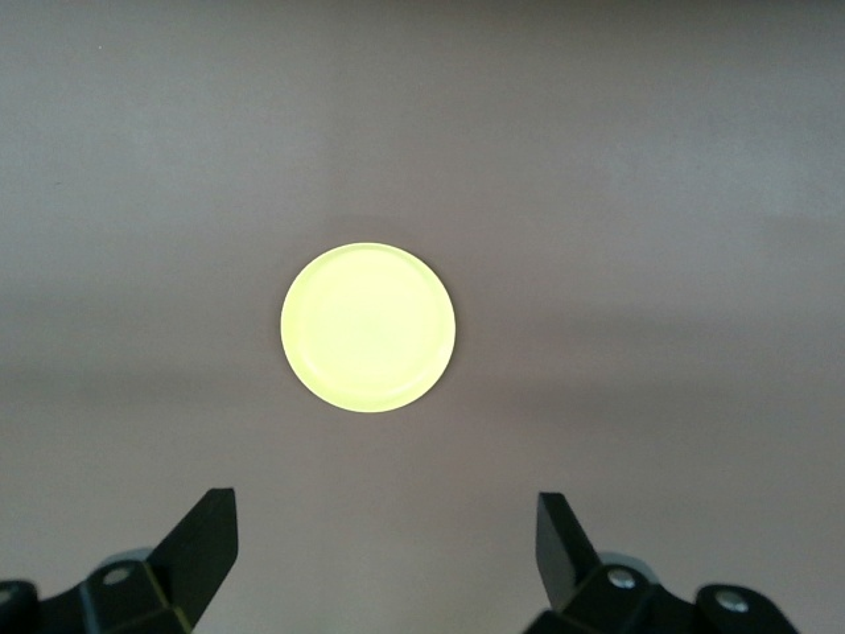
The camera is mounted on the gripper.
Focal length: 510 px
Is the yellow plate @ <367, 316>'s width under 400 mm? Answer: yep
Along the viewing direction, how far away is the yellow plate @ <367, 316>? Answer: Depth: 55.4 cm.
